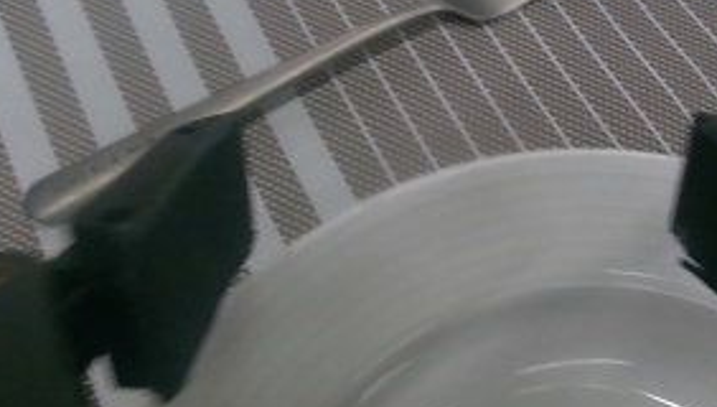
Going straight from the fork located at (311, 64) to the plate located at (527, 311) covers 9.5 centimetres.
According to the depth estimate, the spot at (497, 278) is 11.6 centimetres from the camera.
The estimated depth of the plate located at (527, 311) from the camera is 12.0 centimetres.
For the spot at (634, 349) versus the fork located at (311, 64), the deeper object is the fork located at (311, 64).
